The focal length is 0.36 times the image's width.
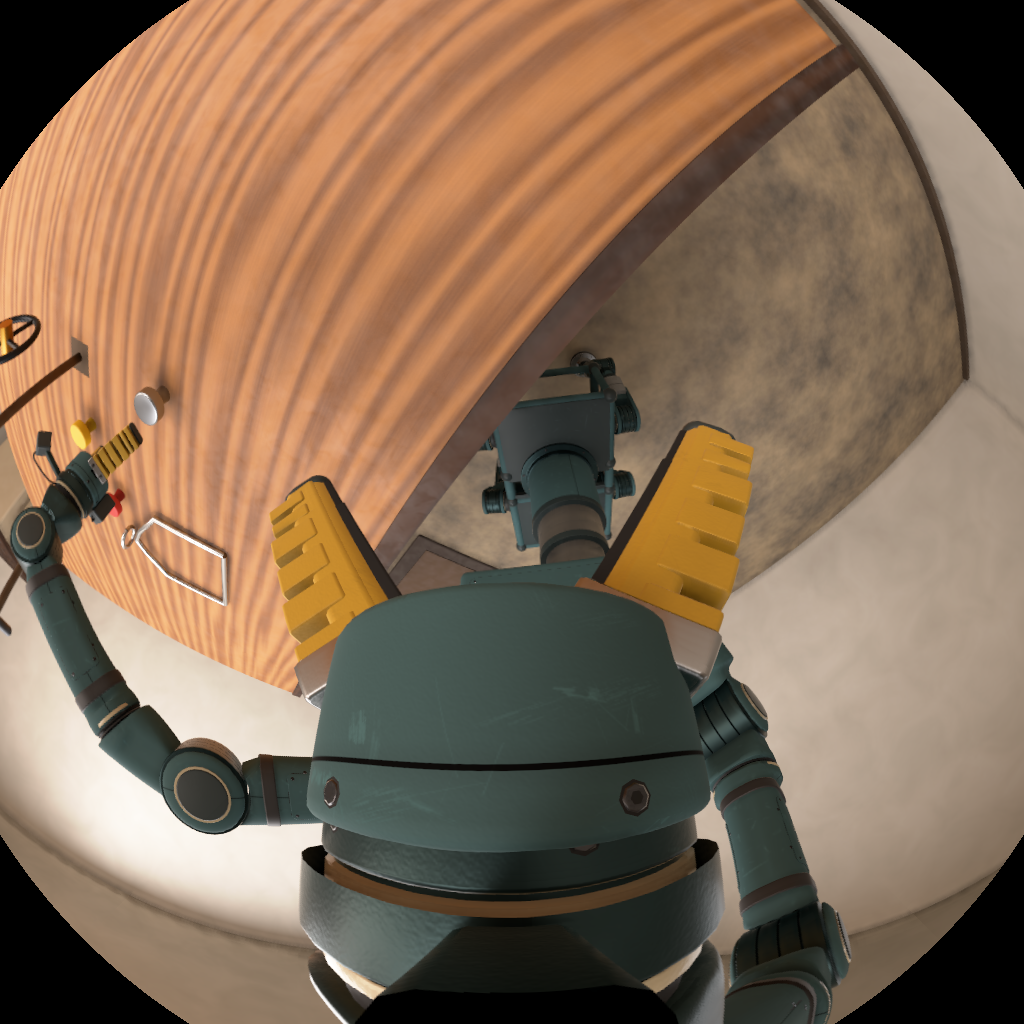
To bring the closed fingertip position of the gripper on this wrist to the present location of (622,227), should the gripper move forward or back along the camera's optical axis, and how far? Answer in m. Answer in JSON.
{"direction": "forward", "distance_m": 0.167}

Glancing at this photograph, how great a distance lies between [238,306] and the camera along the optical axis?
0.309 meters

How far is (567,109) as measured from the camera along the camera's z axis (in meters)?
0.193

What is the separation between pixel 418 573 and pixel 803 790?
8.703ft

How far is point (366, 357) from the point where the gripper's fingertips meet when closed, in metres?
0.357

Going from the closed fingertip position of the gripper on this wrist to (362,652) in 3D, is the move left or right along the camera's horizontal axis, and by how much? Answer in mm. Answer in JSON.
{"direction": "left", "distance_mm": 18}

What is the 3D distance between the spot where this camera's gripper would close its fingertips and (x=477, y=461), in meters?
1.389

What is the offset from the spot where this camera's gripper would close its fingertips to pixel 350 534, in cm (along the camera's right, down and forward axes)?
(-3.9, 1.6, -2.9)

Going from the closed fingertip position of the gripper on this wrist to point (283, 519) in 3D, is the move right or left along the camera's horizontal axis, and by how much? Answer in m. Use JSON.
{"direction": "left", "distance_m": 0.066}

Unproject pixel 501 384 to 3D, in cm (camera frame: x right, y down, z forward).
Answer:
(-1.2, -14.9, 41.0)

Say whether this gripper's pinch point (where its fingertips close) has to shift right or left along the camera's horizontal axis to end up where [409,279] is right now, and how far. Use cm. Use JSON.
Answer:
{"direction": "left", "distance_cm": 10.6}

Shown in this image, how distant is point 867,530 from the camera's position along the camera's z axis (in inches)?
60.36

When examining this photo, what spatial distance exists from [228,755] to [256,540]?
0.455m

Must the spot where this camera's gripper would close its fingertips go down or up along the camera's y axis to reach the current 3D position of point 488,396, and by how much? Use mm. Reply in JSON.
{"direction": "up", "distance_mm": 128}

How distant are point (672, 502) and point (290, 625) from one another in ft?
0.290

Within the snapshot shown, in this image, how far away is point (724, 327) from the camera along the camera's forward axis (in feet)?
3.506

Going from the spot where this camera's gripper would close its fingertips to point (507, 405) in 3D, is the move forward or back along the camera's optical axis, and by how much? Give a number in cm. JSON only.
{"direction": "forward", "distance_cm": 31.2}

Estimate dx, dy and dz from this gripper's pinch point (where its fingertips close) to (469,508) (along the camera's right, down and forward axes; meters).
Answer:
(-0.192, -0.006, 1.546)

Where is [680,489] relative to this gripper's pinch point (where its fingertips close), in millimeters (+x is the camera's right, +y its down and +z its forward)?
(42, 4, -39)

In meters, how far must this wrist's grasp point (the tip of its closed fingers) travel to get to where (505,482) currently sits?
0.818
